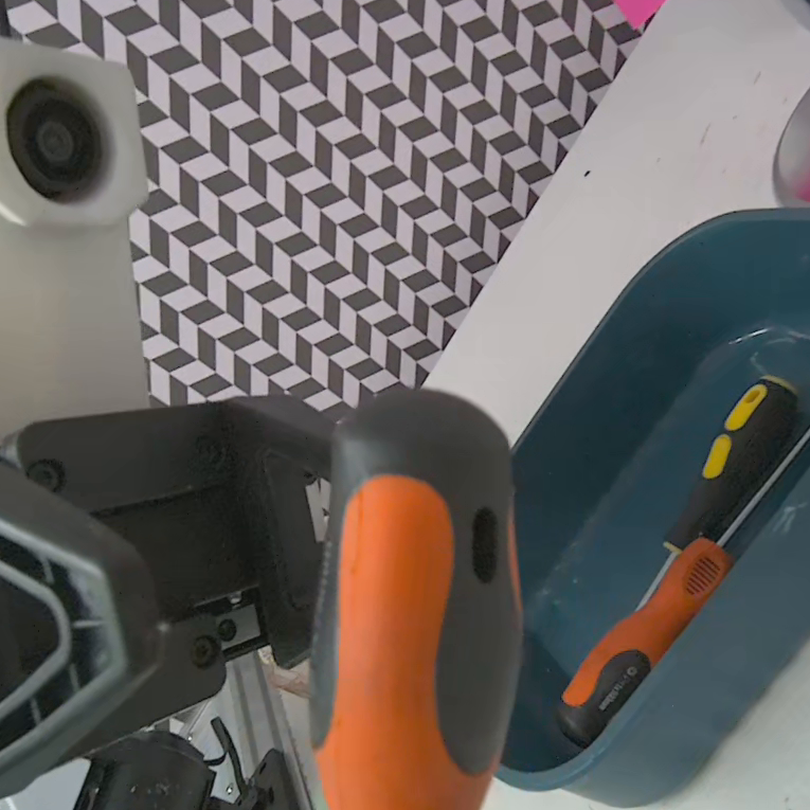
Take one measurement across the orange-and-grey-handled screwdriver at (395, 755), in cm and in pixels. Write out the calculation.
Real span ≈ 1.9 cm
Endpoints: (317, 748), (495, 765)
Apparent span = √((495 - 317)² + (765 - 748)²) = 179 px
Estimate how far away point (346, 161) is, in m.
0.610
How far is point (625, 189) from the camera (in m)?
0.514
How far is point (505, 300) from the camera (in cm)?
58.6
